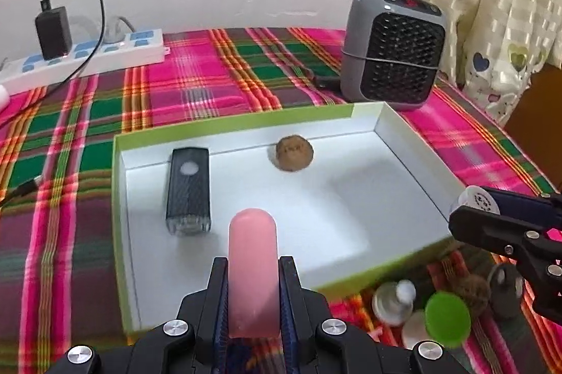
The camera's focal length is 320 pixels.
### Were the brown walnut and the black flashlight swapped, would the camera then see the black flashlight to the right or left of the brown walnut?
right

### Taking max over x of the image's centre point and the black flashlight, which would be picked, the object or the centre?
the centre

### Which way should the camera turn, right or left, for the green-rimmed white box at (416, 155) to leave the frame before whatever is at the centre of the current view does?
left

